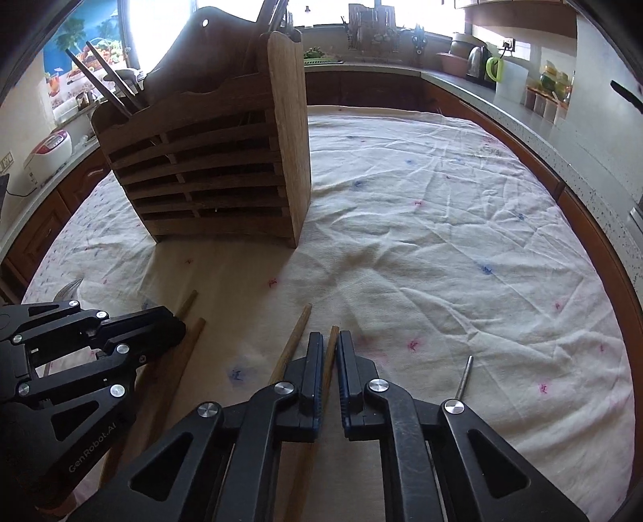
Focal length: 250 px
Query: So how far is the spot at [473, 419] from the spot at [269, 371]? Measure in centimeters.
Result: 9.8 cm or so.
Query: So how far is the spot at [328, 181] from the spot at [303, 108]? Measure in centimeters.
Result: 8.7 cm or so.
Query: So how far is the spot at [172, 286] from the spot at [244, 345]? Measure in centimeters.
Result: 7.8 cm or so.
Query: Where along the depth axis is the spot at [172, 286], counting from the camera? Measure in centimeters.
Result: Close to 15.5 cm.
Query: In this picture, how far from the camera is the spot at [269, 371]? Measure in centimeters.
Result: 11.9 cm from the camera.
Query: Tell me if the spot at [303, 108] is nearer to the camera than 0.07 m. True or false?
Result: false
